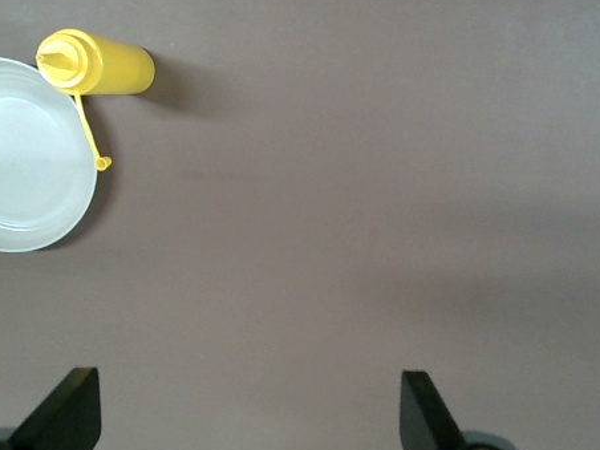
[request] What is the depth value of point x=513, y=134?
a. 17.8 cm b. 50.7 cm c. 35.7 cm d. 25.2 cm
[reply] b.
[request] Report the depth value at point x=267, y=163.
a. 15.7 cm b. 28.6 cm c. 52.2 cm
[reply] c.
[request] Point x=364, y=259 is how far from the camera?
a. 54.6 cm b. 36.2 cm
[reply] a.
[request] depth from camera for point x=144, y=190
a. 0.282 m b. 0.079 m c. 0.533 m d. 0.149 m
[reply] c.
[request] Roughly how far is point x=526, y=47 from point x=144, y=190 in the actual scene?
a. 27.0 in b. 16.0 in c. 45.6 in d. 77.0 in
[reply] b.
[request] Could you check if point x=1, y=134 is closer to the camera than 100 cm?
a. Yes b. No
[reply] a.
